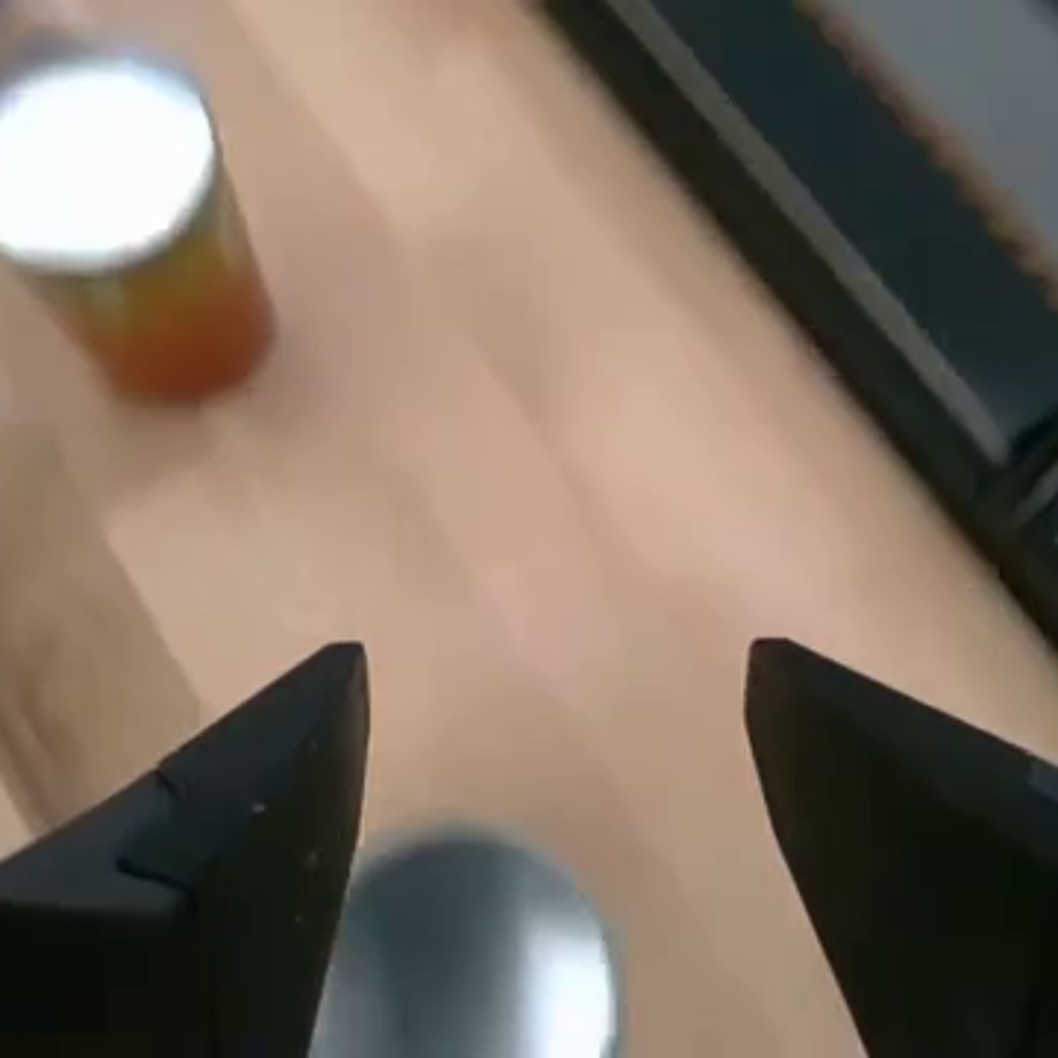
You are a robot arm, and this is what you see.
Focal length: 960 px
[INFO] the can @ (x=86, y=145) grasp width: 55 mm
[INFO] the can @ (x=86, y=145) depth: 239 mm
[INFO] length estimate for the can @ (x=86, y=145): 104 mm
